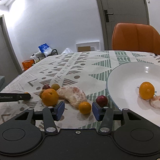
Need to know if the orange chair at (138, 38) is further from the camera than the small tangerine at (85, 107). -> yep
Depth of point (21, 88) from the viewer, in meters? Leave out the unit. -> 0.303
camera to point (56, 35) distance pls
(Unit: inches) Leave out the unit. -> 67.9
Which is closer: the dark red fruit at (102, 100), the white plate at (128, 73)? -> dark red fruit
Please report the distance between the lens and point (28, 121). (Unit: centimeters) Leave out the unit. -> 6.2
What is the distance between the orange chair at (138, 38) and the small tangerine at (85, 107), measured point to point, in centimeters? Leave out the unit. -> 72.6
